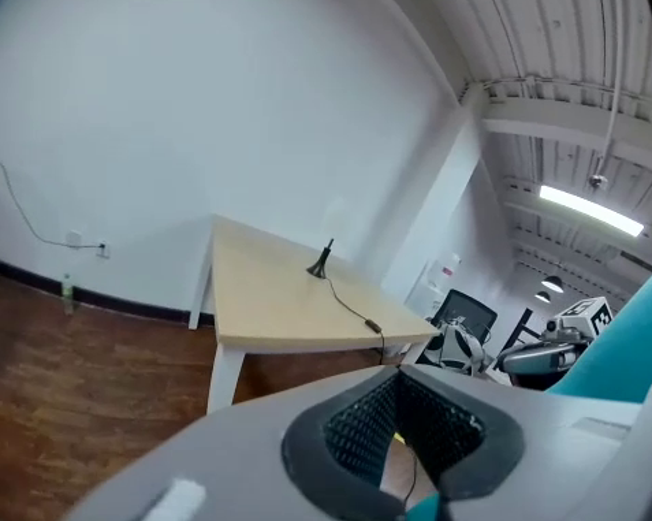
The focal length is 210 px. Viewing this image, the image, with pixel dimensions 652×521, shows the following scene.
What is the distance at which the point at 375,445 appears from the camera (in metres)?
0.073

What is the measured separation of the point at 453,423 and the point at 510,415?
0.022 metres

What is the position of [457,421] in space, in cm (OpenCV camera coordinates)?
(4.4, 5.9, 5.2)

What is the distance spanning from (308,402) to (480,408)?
6.5 centimetres

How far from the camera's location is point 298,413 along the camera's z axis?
6.6 cm

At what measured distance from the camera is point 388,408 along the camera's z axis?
8.4 cm

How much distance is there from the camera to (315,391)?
82 mm

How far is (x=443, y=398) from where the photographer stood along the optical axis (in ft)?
0.199

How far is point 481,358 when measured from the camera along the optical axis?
111.6 cm

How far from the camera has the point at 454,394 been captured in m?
0.060

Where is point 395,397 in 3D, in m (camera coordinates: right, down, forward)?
(0.032, 0.070, 0.087)

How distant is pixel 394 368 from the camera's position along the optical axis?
0.303ft

